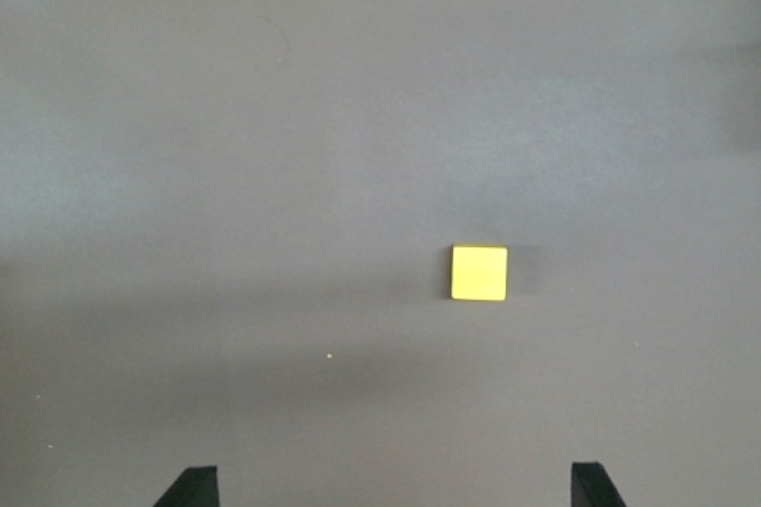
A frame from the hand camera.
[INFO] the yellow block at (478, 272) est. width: 51 mm
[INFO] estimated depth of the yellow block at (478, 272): 550 mm
